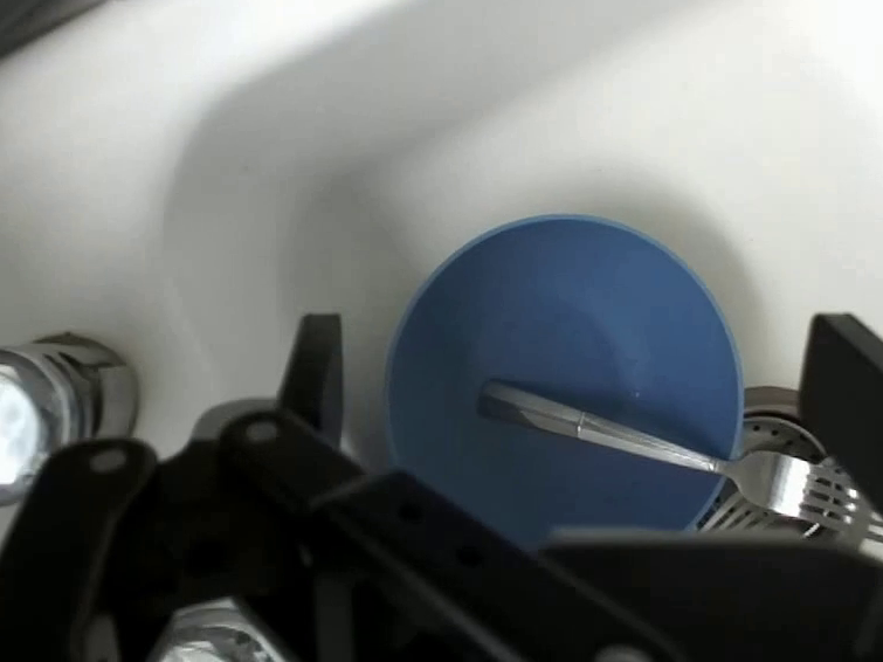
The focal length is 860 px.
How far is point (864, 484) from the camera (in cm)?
13.8
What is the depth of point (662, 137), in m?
0.475
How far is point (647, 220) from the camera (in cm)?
47.7
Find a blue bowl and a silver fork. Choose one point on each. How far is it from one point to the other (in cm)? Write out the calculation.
Blue bowl: pixel (572, 311), depth ≈ 46.3 cm
Silver fork: pixel (641, 440), depth ≈ 43.8 cm
Offset in the image plane ≈ 7.1 cm
Depth offset = 46.3 - 43.8 = 2.5 cm
Straight-line distance = √(offset in the image plane² + depth offset²) = √(7.1² + 2.5²) = 7.5 cm
